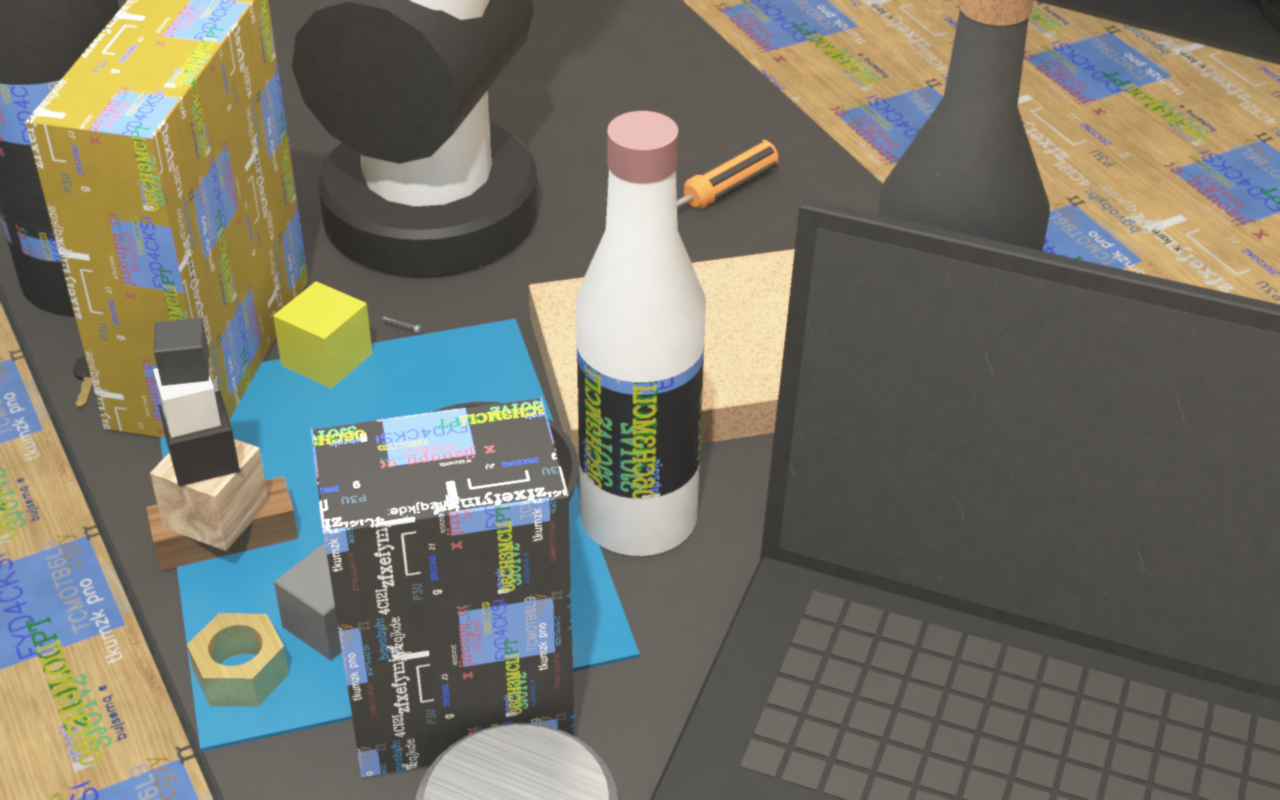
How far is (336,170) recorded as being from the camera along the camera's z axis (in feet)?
3.580

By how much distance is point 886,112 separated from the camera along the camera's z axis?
7.770 ft

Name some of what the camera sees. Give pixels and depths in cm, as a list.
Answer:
- block (181,351): 81.3 cm

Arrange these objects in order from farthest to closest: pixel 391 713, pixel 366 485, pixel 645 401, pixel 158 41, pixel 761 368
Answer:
pixel 761 368
pixel 158 41
pixel 645 401
pixel 391 713
pixel 366 485

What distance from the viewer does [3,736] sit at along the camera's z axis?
1.599 m

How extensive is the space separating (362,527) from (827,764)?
0.788 ft

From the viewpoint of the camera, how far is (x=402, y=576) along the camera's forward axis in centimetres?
71.9

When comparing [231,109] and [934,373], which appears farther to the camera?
[231,109]

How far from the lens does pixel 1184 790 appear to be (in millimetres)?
783

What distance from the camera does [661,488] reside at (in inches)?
34.27

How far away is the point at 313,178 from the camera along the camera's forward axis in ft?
3.759

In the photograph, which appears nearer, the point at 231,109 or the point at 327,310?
the point at 231,109

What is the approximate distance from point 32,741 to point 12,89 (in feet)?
2.726

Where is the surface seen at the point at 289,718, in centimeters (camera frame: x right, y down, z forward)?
(-16.0, 14.5, 82.2)

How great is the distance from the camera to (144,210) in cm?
85.7

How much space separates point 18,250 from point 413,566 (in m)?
0.430

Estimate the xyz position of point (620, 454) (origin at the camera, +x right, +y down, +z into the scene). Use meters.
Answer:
(-0.009, 0.026, 0.855)

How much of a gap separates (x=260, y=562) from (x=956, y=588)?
1.116ft
